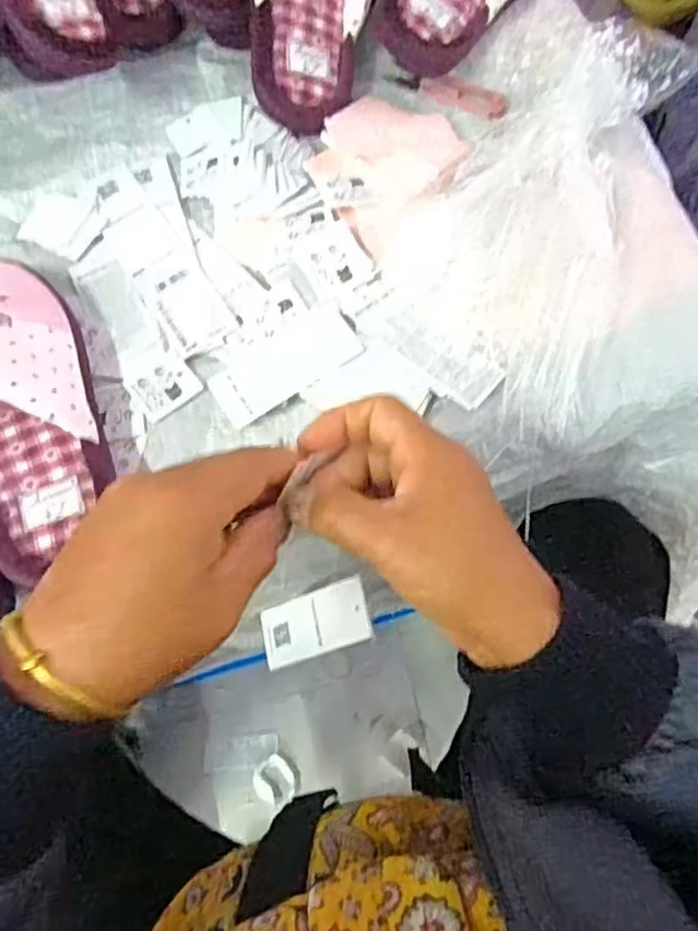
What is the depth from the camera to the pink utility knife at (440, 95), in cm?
52.6
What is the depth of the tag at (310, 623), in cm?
49.6
